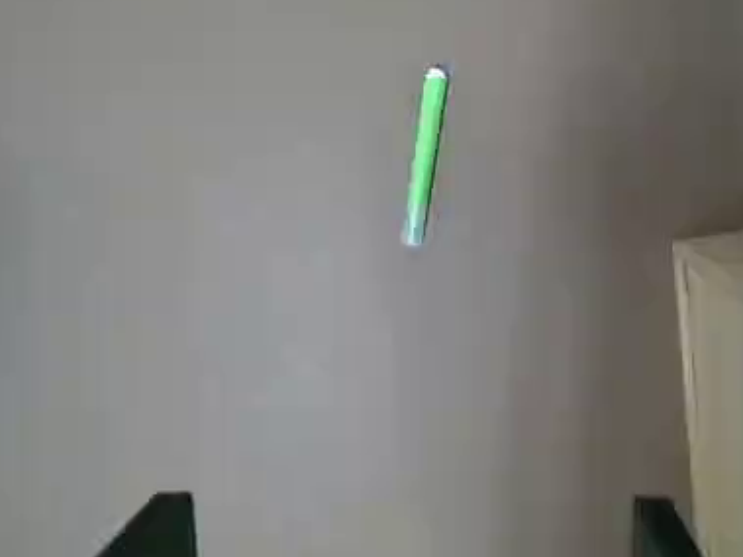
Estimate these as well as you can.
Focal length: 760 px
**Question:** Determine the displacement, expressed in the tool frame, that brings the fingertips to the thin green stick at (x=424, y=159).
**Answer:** Left 2.5 cm; up 7.4 cm; forward 43.1 cm.

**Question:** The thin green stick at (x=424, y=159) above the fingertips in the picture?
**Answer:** Yes.

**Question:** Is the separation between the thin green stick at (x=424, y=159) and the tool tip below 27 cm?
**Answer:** No.

